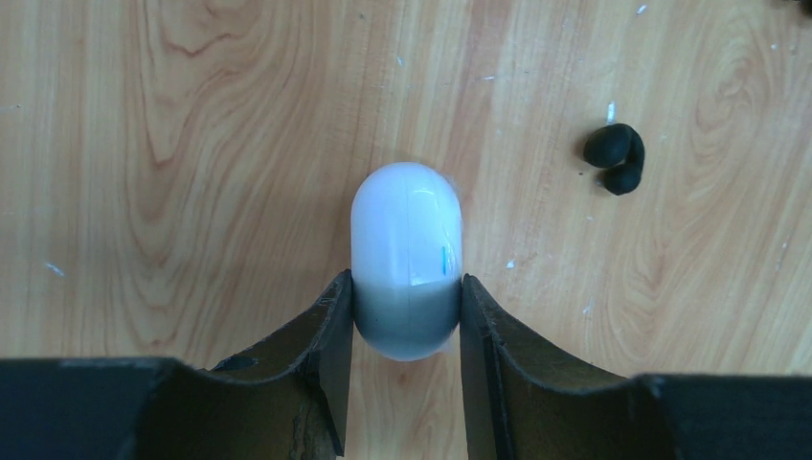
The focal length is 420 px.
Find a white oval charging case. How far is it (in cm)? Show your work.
Position in the image: (406, 244)
Edge pixels: (406, 162), (406, 360)
Size in pixels = 360 - 162 = 198 px
Real size: about 6.5 cm
Depth = focal length * real size / size in pixels = 420 * 6.5 / 198 = 13.8 cm
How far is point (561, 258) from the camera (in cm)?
17.0
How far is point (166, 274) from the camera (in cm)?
15.8
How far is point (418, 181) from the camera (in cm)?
13.2
